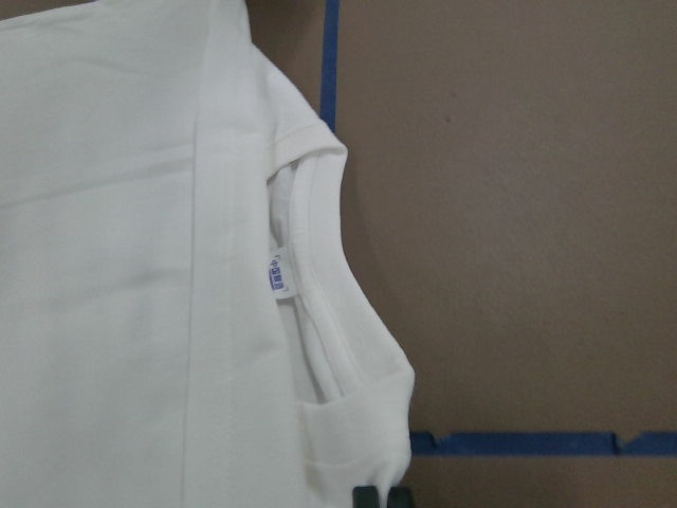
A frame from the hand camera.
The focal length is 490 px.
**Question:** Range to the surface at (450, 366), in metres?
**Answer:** That's 0.223 m.

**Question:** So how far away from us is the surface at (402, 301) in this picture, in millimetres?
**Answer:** It's about 243 mm away.

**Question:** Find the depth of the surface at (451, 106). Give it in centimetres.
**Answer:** Close to 30.2 cm.

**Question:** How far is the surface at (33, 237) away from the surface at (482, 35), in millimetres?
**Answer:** Close to 309 mm.

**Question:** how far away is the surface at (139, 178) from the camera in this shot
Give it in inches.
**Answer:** It's roughly 11.3 in from the lens.

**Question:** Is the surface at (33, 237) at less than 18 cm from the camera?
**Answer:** nope

